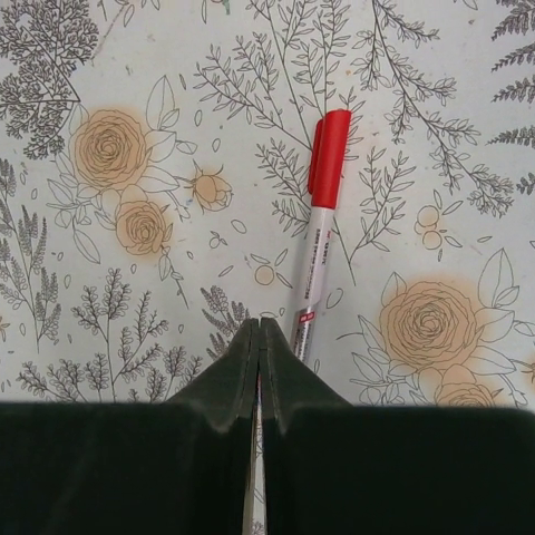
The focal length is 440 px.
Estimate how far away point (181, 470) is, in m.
0.031
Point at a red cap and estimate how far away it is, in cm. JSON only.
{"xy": [332, 128], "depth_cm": 18.4}
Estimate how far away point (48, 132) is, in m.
0.218
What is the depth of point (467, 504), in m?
0.029
